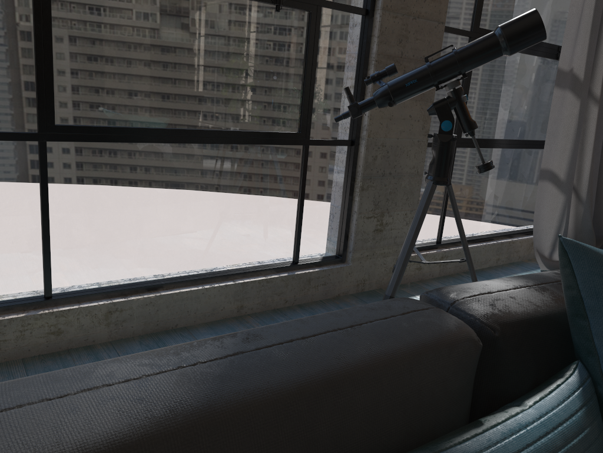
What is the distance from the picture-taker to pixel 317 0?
2.33 meters

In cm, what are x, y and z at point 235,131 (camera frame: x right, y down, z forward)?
(-29, -41, 227)

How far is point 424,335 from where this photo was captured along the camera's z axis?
854mm

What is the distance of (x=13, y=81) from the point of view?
1.76 meters

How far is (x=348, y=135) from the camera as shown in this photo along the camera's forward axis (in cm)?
265

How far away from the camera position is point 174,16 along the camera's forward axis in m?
2.00

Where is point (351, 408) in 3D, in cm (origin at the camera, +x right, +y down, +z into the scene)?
(7, 25, 72)

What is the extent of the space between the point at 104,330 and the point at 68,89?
931 mm

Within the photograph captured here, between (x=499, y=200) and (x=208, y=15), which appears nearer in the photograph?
(x=208, y=15)

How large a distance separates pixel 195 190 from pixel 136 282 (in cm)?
46

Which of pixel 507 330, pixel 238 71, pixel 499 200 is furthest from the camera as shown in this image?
pixel 499 200

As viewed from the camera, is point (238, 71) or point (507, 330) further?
point (238, 71)

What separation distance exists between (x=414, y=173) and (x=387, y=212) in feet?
0.90

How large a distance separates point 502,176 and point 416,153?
956 millimetres

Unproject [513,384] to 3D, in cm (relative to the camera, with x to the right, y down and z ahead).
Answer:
(40, 30, 98)

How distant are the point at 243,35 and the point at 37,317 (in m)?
1.38

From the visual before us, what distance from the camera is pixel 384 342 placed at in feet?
2.67

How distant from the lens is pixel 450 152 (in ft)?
6.68

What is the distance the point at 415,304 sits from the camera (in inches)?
38.2

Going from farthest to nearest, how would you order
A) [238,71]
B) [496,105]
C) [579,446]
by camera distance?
[496,105], [238,71], [579,446]

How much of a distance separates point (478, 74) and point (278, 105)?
140cm

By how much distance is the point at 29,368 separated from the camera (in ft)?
6.17

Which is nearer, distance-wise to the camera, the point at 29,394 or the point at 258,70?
the point at 29,394
